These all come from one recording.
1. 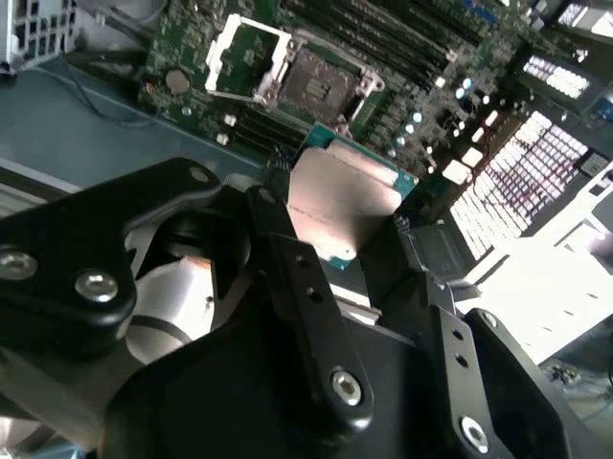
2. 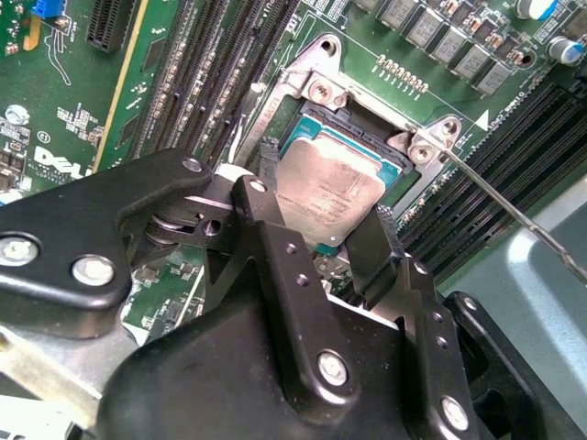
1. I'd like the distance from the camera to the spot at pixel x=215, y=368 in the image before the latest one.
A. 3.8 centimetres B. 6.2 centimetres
B
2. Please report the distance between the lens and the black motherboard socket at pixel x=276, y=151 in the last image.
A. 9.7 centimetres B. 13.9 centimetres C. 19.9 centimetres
B
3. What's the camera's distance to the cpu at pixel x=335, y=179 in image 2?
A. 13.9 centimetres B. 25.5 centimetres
A
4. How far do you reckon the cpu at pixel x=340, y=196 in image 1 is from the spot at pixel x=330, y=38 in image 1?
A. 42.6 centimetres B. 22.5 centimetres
B
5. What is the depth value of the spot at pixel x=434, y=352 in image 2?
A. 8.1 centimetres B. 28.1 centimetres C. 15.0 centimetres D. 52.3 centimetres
A
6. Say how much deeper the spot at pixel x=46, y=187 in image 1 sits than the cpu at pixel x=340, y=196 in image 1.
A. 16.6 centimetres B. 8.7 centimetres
B
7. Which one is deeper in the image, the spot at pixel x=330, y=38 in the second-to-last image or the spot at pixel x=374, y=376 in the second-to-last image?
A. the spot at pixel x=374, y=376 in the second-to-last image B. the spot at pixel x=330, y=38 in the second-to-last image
B
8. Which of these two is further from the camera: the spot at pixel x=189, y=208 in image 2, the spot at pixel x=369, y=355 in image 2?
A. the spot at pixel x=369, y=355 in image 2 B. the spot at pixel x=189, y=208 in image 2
B
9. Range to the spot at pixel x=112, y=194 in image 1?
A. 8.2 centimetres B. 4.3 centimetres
A
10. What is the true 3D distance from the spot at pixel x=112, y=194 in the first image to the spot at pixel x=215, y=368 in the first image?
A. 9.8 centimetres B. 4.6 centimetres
B
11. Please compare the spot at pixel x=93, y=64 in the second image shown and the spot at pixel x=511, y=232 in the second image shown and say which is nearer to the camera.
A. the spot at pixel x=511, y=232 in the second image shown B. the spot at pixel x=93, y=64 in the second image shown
B
